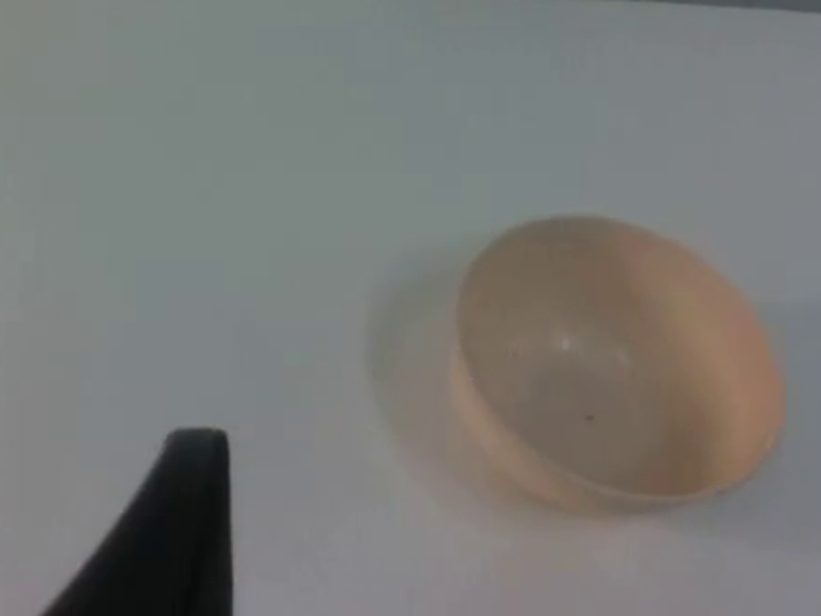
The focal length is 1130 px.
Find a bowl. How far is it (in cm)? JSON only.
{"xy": [617, 384], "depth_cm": 56.2}
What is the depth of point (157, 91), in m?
0.65
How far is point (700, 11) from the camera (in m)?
0.77
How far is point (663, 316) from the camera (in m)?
0.56
